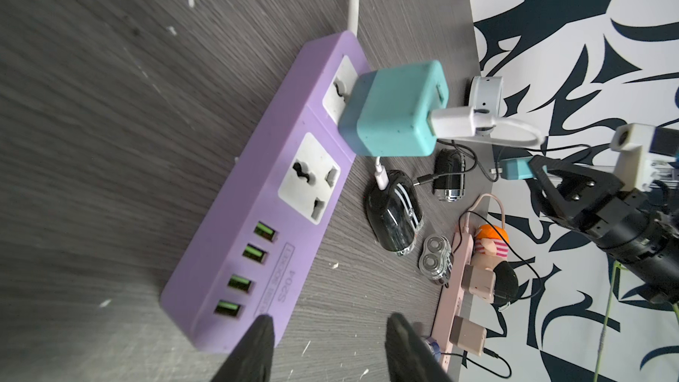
**For the fingers to point straight at the teal adapter @ [395, 97], how much horizontal and vertical travel is needed? Answer in centimeters. Reply in plain English.**
To line the gripper up with the teal adapter @ [395, 97], it should move 3 centimeters right and 7 centimeters up.

**vertical gripper-frame offset to the purple plastic power strip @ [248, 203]? Answer in centimeters. Reply in plain English.**
Measured in the wrist cam image, the purple plastic power strip's vertical distance from the end effector's aim line is 4 centimeters up.

**So is the purple plastic power strip left of the fingers, or right of them? Reply in plain English.**
To line up with the purple plastic power strip, the gripper must shift left.

**find the forward offset of the purple plastic power strip from the fingertips along the tool axis
Answer in centimeters. Reply in plain English.**
The remaining forward travel before the fingers are even with the purple plastic power strip is 3 centimeters.

**Need depth of the teal adapter @ [395, 97] from the camera. Answer in centimeters. Reply in plain English.**
The z-distance from the camera to the teal adapter @ [395, 97] is 12 centimeters.

